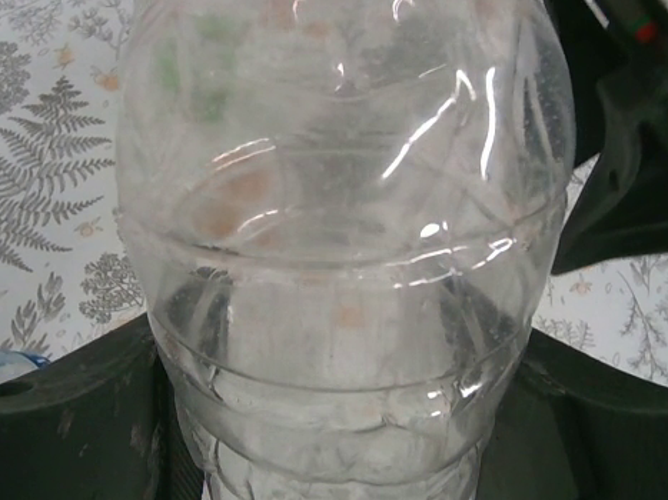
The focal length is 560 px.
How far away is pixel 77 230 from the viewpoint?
1.273ft

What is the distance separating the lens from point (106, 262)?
384mm

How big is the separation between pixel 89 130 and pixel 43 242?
3.63 inches

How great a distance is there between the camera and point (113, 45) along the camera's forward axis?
1.457 feet

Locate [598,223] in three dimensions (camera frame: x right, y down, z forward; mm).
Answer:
(112, -11, 236)

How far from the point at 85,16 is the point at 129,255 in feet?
0.71

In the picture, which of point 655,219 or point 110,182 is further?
point 110,182

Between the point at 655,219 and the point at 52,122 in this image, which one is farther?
the point at 52,122

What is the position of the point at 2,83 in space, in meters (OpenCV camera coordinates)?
(-0.254, -0.128, 0.416)

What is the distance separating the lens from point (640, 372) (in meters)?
0.42

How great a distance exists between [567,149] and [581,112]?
0.083 ft

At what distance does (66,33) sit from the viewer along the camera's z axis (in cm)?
44.0

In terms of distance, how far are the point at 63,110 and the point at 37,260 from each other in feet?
0.40

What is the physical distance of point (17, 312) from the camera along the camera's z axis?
0.36 metres

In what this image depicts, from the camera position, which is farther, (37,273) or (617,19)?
(37,273)

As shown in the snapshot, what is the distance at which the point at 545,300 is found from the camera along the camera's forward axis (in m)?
0.43

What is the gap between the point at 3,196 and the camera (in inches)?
15.25

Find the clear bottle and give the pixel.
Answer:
(342, 156)
